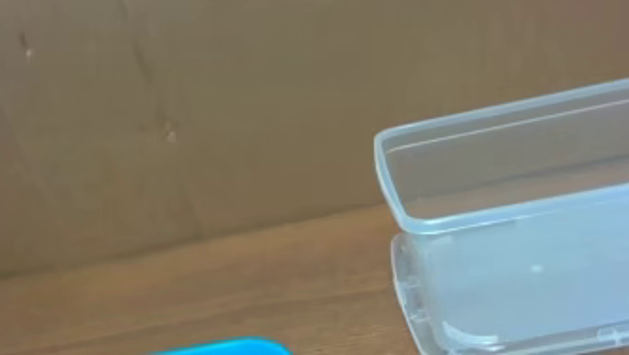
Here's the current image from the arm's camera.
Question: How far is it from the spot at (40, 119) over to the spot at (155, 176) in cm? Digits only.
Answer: 12.2

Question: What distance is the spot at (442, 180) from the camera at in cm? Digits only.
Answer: 50.7

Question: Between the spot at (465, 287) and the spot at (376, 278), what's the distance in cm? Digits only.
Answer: 14.8

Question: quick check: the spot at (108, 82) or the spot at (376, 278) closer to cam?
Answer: spot at (376, 278)

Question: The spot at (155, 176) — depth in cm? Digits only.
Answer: 62.4

